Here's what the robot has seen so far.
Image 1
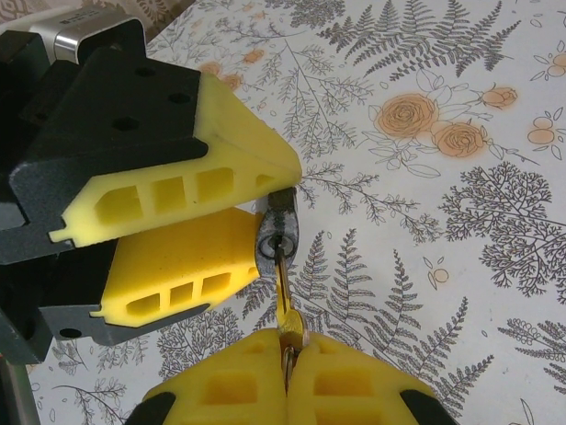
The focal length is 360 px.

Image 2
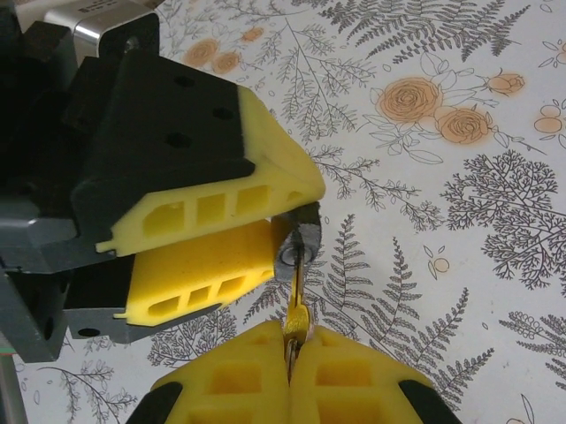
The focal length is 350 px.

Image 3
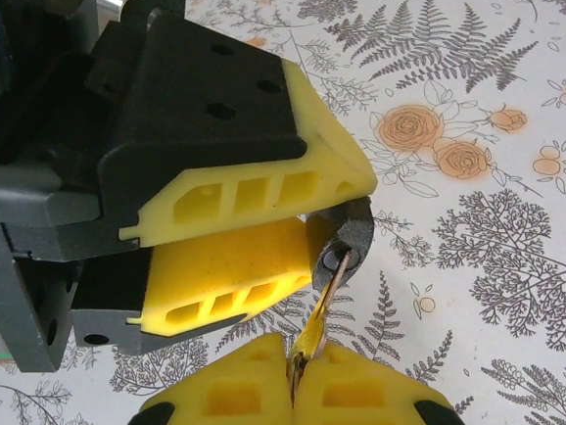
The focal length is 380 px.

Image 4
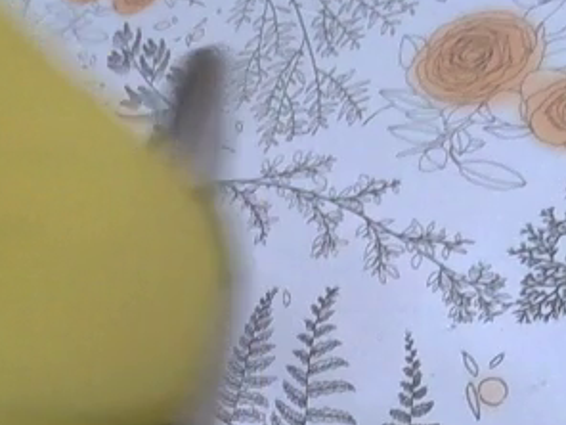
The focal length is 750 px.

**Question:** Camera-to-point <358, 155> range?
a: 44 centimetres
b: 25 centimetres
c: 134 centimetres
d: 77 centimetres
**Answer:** b

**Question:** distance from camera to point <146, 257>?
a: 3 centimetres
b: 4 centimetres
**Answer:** b

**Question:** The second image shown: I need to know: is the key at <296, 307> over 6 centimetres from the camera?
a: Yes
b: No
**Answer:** a

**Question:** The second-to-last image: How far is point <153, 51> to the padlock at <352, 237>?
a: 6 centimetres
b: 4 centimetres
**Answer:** a

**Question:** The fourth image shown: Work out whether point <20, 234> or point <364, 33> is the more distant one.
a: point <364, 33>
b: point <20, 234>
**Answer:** a

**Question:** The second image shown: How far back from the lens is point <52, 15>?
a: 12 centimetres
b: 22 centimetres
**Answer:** a

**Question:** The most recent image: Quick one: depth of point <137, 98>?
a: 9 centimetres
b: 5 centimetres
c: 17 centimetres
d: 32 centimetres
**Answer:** d

